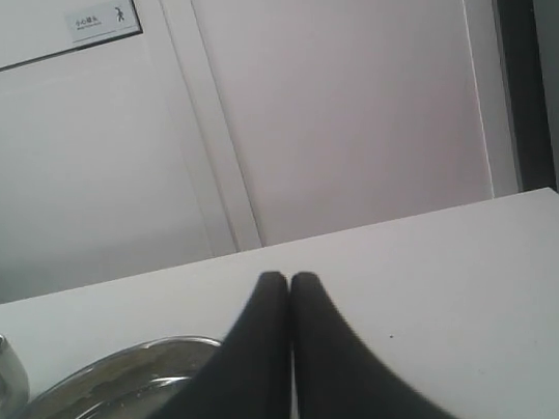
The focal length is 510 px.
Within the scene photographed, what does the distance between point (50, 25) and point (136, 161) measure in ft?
1.126

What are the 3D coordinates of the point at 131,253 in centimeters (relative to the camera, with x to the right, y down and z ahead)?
(-36.6, 10.8, 127.4)

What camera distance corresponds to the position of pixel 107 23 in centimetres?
107.9

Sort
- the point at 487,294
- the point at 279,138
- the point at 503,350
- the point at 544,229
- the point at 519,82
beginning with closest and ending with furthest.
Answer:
the point at 503,350, the point at 487,294, the point at 544,229, the point at 519,82, the point at 279,138

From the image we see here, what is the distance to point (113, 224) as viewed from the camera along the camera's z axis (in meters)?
1.251

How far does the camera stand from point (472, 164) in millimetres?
1101

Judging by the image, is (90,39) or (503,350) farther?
(90,39)

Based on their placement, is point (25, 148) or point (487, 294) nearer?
point (487, 294)

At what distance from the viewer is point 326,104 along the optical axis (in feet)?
3.573

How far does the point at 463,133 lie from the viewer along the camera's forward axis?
1.079m

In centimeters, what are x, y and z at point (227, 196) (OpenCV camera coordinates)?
(-12.1, -3.0, 119.3)

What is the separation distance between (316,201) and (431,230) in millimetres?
506

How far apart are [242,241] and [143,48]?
0.492 meters

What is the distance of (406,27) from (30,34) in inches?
31.73

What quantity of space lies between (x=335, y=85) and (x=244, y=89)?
19.8cm

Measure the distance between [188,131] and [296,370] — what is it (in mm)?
1090

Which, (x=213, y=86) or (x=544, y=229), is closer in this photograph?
(x=544, y=229)

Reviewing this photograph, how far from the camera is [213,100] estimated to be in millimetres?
1112

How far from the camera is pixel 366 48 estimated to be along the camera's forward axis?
1038mm

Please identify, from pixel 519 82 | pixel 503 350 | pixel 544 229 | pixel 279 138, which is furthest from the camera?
pixel 279 138

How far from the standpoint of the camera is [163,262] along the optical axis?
4.179ft

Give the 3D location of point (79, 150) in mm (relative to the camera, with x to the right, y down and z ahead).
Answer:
(-466, -137, 1191)

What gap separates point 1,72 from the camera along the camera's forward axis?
1142 millimetres
